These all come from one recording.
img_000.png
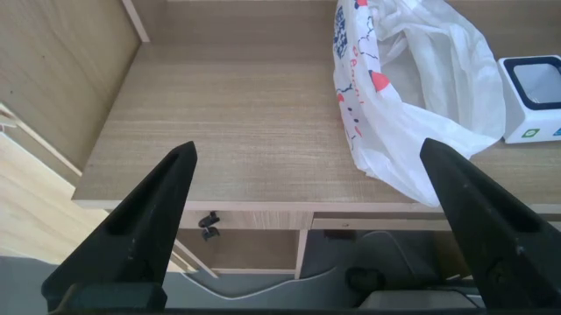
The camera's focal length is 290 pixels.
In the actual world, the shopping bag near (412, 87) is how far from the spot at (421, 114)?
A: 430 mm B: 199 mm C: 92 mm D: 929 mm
B: 199 mm
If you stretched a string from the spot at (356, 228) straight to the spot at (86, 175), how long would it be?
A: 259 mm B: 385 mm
B: 385 mm
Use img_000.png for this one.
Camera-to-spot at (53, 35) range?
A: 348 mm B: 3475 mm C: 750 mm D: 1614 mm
A: 348 mm
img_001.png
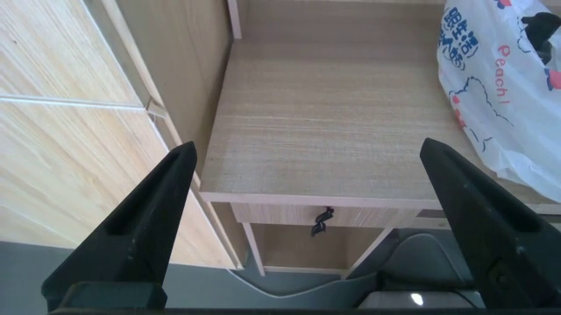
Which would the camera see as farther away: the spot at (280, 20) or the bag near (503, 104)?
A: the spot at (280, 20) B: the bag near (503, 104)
A: the spot at (280, 20)
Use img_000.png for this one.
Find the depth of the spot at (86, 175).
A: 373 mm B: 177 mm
A: 373 mm
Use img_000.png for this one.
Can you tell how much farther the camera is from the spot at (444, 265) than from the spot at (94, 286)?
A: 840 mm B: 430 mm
A: 840 mm
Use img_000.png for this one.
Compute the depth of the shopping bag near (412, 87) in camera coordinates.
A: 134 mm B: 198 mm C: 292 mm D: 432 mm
D: 432 mm
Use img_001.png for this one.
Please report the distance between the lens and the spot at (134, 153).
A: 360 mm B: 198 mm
A: 360 mm
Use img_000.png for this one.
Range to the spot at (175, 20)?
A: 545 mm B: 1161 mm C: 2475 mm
A: 545 mm
